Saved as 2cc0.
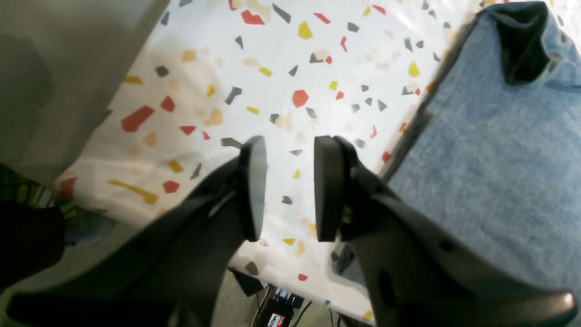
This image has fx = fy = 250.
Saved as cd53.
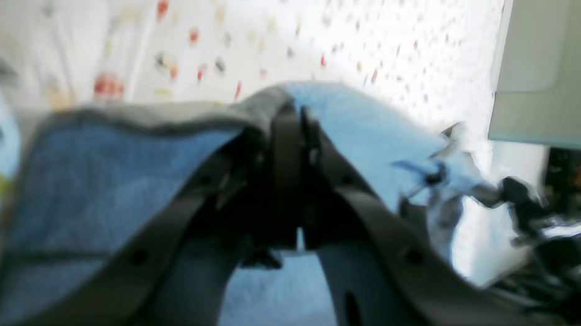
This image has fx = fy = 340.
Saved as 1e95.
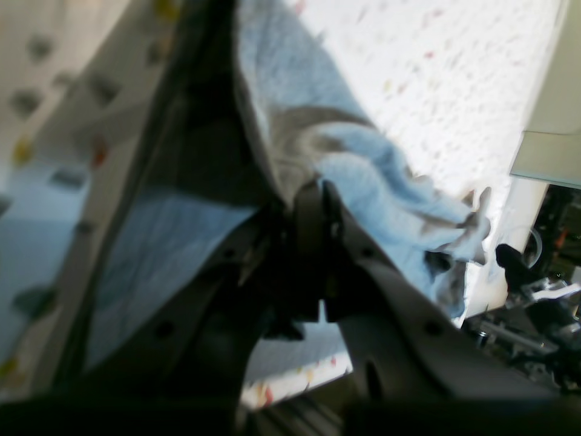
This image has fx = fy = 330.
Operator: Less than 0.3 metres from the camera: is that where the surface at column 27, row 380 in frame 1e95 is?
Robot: yep
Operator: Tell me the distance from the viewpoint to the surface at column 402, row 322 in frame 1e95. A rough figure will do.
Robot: 0.06 metres or so.
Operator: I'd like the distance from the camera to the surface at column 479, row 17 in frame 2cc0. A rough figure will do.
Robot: Somewhere near 0.22 metres.
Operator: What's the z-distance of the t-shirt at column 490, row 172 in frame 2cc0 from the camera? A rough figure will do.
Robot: Looks like 0.23 metres.
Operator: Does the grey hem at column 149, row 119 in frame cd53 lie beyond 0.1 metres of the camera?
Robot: yep
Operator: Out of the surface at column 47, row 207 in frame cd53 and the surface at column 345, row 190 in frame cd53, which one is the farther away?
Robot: The more distant is the surface at column 47, row 207 in frame cd53.
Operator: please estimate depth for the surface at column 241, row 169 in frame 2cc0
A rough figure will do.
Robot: Around 0.09 metres.
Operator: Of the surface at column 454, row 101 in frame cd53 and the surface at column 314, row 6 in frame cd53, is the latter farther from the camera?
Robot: nope
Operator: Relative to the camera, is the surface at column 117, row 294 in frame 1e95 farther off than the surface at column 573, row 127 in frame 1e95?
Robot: nope
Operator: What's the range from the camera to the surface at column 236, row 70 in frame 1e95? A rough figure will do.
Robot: Approximately 0.16 metres.
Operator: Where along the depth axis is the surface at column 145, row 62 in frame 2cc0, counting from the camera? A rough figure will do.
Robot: 0.15 metres from the camera.
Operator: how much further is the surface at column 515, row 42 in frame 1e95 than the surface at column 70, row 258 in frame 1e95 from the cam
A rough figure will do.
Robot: By about 0.38 metres.
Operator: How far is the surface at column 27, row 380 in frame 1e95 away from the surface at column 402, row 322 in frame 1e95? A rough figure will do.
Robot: Approximately 0.15 metres.
